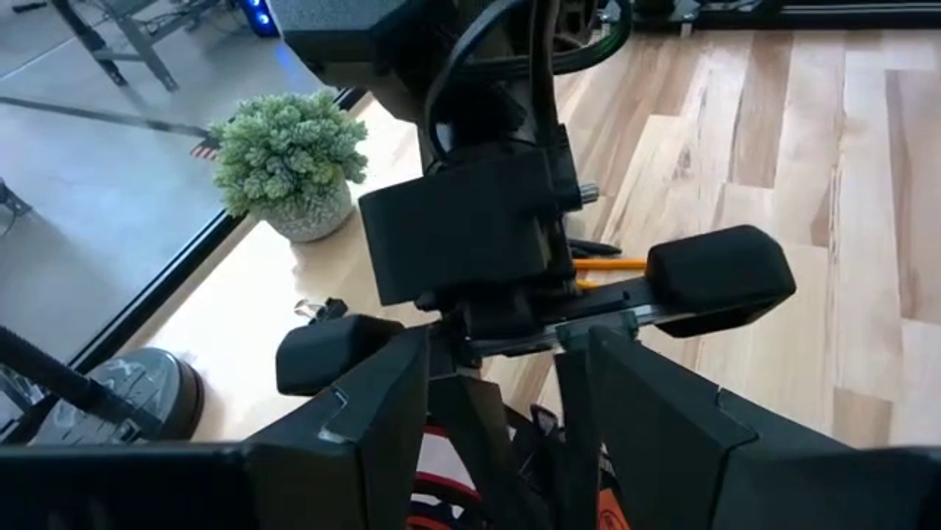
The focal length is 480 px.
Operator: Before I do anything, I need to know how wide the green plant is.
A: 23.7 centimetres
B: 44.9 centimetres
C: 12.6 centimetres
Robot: C
